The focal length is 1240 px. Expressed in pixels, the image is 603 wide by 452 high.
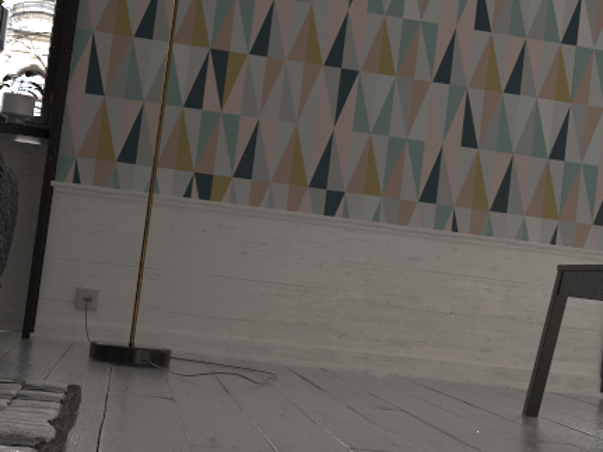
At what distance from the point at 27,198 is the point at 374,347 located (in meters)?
1.52

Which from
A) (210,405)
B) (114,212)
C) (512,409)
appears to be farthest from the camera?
(114,212)

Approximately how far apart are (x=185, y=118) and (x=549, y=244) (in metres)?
1.56

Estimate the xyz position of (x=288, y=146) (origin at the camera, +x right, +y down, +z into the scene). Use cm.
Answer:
(-5, -32, 491)

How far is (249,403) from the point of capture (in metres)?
3.11

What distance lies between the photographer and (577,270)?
3.49 metres

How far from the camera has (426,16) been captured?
5007mm

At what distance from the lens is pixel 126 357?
153 inches

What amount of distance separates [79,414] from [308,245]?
2.49m

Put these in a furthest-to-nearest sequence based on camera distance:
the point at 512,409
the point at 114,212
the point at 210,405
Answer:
the point at 114,212 → the point at 512,409 → the point at 210,405

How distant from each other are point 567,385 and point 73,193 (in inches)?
83.2

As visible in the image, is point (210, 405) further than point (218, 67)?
No

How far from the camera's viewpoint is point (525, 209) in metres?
5.04

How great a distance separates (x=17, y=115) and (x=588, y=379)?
8.19 feet

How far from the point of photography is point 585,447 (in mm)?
2937

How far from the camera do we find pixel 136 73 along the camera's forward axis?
4.84 meters

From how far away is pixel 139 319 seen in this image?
4806 millimetres

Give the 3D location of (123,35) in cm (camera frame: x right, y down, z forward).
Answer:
(-69, -74, 484)

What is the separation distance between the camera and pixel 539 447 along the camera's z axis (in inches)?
112

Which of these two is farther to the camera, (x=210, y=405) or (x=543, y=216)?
(x=543, y=216)

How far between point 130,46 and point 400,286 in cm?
142

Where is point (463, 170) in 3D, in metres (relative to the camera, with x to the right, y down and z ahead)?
(0.66, -0.23, 5.01)

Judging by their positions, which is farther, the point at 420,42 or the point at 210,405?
the point at 420,42
